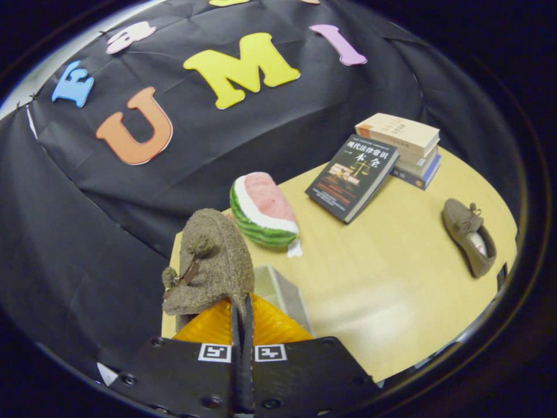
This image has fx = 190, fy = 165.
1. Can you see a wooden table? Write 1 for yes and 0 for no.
1
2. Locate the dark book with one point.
column 351, row 177
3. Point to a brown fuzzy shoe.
column 209, row 261
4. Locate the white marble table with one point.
White marble table not visible.
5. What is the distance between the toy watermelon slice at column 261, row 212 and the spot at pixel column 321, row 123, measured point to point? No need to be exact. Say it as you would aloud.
Fifty-two centimetres.
